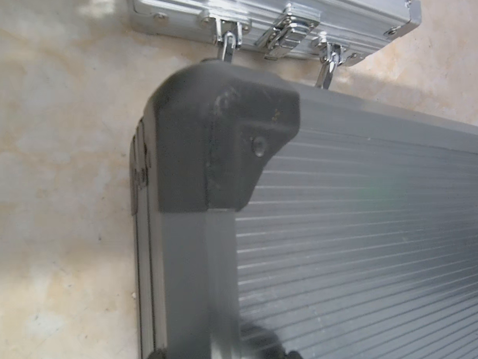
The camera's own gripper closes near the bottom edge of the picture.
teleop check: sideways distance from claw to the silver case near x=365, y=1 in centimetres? right: 9.7
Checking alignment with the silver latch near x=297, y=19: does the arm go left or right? right
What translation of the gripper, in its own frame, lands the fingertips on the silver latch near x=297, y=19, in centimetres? right: 5.3; up: 11.0; forward: 12.9
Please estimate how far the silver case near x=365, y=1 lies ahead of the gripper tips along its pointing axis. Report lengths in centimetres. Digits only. 14.0
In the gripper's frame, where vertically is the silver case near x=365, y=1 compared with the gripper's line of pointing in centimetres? up: 12.1
